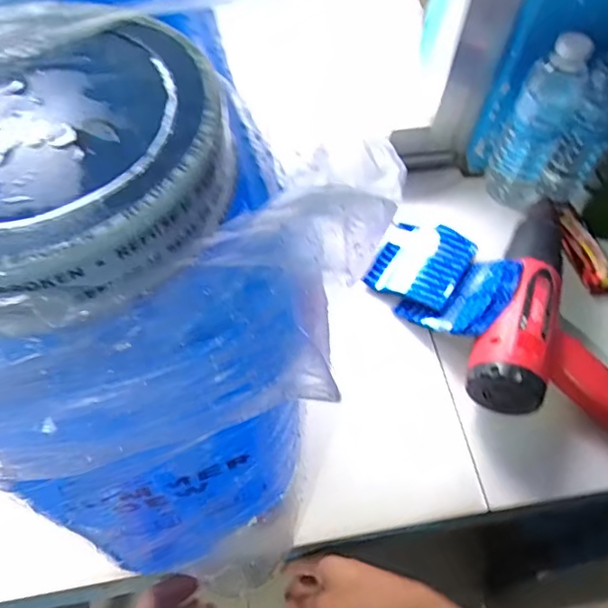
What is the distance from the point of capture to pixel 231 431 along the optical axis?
10.18 inches

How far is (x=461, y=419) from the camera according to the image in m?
0.57

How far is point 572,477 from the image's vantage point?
0.55 metres

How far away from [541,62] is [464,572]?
107.5 cm

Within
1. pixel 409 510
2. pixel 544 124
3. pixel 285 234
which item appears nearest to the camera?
pixel 285 234

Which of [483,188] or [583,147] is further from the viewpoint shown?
[483,188]

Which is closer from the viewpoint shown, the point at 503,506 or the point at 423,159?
the point at 503,506

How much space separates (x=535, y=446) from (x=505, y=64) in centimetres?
40.6

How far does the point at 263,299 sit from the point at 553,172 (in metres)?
0.62

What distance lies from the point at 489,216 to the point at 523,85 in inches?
6.15

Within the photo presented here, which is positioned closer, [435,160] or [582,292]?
[582,292]

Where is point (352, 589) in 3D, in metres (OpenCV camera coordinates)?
(0.040, 0.235, 0.473)

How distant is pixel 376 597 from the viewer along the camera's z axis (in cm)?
46.0

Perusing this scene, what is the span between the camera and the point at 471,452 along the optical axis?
553mm

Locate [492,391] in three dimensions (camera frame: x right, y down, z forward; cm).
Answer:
(17.3, 8.0, 53.0)

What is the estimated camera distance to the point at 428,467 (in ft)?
1.79

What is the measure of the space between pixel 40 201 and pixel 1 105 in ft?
0.15

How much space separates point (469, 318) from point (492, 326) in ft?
0.08

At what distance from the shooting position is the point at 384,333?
0.62 m

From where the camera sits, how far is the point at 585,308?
639 mm

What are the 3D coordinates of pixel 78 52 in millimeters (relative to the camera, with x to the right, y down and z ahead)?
(-71, -79, 182)

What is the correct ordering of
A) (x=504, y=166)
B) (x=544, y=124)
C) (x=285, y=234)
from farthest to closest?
(x=504, y=166) → (x=544, y=124) → (x=285, y=234)

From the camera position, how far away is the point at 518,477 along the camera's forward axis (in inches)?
21.65
